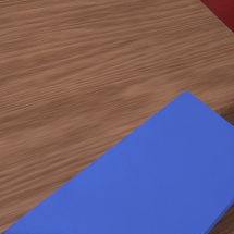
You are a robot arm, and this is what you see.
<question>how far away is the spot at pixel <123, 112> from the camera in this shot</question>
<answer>Estimated at 8.8 in.</answer>
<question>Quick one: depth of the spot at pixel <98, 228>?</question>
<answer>I'd estimate 4.1 in.</answer>
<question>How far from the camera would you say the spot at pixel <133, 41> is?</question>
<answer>10.7 in or so.</answer>
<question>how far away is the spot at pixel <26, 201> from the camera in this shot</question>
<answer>It's roughly 6.5 in from the lens.</answer>
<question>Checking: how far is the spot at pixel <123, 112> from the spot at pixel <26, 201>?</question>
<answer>Roughly 3.5 in in a straight line.</answer>
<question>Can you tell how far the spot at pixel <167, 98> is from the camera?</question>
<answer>9.5 in or so.</answer>
